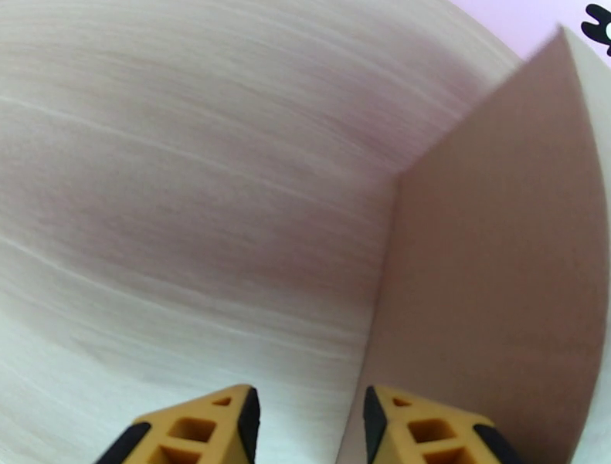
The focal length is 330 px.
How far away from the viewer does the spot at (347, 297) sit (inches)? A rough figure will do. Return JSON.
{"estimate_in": 8}
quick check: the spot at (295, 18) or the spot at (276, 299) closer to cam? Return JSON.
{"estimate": "spot at (276, 299)"}
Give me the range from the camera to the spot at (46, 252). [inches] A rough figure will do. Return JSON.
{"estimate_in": 6}
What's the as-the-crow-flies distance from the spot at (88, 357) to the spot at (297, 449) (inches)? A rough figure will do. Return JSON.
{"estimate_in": 5}
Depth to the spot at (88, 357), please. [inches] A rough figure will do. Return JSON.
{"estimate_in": 6}
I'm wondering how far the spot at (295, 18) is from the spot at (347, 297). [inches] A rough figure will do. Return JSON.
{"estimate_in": 9}
